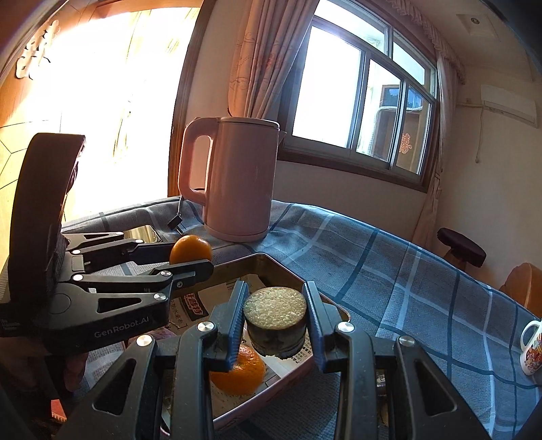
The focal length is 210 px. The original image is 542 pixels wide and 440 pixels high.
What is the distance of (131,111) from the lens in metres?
0.749

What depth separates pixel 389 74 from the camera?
1162 mm

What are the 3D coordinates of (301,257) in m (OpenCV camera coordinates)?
(0.050, 0.043, 0.364)

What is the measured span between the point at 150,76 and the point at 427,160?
247.5 cm

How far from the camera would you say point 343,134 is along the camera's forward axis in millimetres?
1300

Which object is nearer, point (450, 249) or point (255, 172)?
point (255, 172)

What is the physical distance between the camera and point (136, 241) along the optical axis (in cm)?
15.1

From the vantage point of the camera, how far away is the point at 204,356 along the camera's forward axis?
2.53 inches

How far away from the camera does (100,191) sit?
865mm

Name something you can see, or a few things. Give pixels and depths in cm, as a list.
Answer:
- cut sugarcane chunk (274, 319): 9.3 cm

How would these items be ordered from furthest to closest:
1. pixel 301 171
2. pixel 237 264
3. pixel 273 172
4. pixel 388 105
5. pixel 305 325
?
pixel 388 105
pixel 301 171
pixel 273 172
pixel 237 264
pixel 305 325

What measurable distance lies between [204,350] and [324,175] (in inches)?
52.01

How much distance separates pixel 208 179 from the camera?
0.371 meters

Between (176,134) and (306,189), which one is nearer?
(176,134)

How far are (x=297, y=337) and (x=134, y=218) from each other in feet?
1.293

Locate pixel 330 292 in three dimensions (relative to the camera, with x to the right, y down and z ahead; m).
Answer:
(0.084, 0.088, 0.290)

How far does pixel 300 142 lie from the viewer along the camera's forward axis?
3.815ft

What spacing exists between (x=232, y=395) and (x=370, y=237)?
363mm
